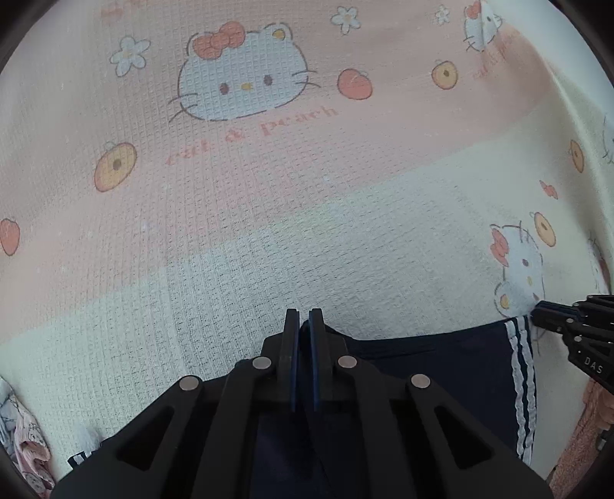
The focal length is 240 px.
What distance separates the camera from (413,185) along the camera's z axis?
0.833ft

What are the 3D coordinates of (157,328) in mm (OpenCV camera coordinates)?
(-126, 65, 172)

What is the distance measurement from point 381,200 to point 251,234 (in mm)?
141

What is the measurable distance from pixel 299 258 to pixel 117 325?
0.628 ft

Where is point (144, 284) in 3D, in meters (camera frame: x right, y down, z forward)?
(-0.152, 0.030, 0.190)

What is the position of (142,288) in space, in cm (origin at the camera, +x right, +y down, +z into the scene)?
(-15.3, 3.3, 18.8)

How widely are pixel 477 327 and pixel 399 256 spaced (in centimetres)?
11.0

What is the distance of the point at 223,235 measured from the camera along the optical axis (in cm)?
22.0

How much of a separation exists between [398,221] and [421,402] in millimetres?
193

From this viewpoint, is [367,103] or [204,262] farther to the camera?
[367,103]

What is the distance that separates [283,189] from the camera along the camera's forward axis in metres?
0.248

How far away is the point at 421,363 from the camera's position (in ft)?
0.531

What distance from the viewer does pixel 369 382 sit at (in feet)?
0.249

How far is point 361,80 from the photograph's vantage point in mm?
327

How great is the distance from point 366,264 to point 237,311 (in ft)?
0.389

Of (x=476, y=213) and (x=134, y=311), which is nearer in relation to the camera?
(x=134, y=311)

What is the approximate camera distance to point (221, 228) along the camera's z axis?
0.734 ft

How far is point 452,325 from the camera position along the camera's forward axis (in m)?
0.178

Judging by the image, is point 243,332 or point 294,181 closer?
point 243,332

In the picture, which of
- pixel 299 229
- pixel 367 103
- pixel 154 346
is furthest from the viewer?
pixel 367 103

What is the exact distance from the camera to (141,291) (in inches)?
7.33

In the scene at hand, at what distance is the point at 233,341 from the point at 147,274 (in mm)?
112

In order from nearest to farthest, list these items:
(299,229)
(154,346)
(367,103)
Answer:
(154,346) < (299,229) < (367,103)
